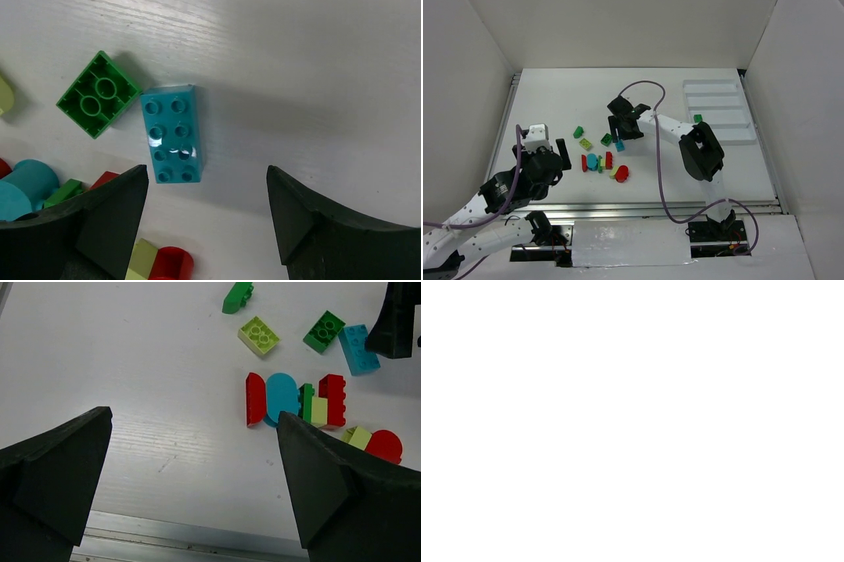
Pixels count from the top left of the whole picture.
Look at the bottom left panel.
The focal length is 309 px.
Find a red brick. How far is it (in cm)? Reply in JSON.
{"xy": [333, 399], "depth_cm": 36.7}
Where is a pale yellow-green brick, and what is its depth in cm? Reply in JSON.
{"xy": [318, 412], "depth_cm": 36.1}
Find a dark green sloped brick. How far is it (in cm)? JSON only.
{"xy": [237, 295], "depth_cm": 40.4}
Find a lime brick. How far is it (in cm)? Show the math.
Pixel: (259, 336)
Endpoints: (245, 324), (271, 349)
Span in pixels = sqrt((271 - 245)^2 + (349 - 324)^2) = 36 px
True span: about 4.8 cm
Depth = focal length * true span / span in pixels = 309 * 4.8 / 36 = 41.2 cm
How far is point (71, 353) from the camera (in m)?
0.409
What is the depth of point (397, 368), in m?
0.412
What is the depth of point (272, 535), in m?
0.351
